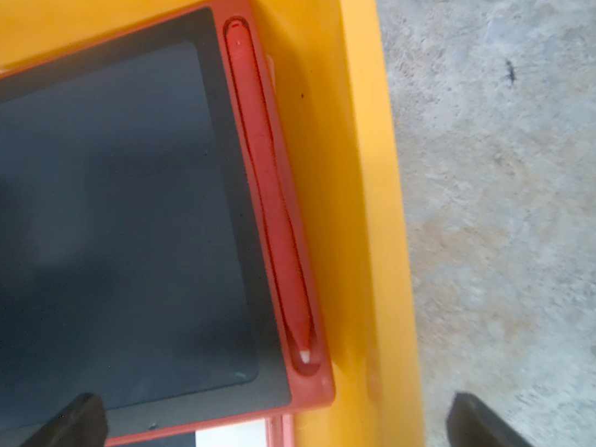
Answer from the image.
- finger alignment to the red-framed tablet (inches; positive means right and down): (-3.3, -0.9)
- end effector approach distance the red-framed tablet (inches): 1.8
